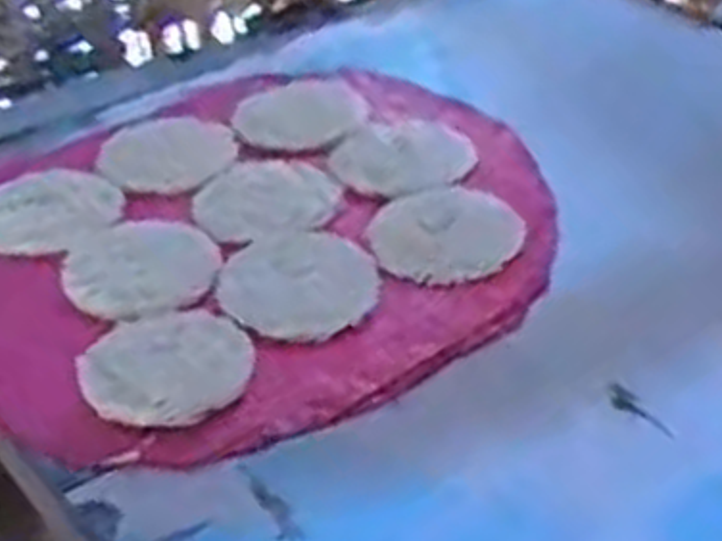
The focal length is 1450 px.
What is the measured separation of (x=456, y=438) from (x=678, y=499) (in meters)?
0.103

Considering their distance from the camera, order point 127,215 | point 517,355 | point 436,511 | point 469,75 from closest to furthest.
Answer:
point 436,511
point 517,355
point 127,215
point 469,75

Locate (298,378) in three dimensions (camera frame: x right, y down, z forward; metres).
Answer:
(-0.029, 0.051, 0.691)

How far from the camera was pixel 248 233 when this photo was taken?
2.576ft

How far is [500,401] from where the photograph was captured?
67.1 centimetres

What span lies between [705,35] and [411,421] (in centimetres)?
45.2

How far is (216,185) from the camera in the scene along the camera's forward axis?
819 millimetres

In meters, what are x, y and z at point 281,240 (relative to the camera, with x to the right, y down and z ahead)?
(-0.043, -0.016, 0.782)

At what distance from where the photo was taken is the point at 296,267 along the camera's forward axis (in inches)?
30.04

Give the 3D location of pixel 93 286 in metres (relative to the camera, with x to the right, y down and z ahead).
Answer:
(-0.138, 0.008, 0.755)

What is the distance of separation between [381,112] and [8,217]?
230 millimetres

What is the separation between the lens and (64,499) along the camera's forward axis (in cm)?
64.3

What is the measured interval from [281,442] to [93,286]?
0.490ft

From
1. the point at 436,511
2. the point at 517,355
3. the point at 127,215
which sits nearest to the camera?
the point at 436,511

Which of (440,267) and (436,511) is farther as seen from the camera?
(440,267)

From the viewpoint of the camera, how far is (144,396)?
686 millimetres

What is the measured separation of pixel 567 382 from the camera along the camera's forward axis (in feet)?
2.256

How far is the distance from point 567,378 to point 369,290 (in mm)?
114

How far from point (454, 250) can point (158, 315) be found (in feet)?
0.525

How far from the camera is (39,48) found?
1.143 meters

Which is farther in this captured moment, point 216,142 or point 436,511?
point 216,142

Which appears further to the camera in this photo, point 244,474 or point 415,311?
point 415,311

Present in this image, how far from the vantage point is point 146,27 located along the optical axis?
1161mm
